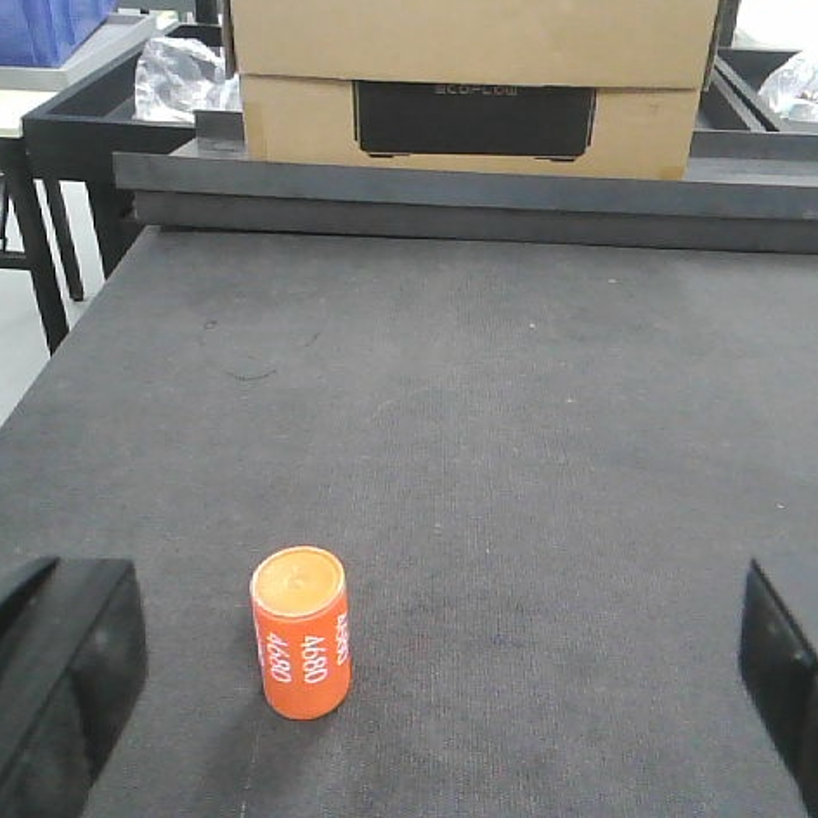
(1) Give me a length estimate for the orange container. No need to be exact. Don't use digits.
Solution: Nine centimetres
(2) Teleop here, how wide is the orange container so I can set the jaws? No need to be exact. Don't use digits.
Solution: Four centimetres
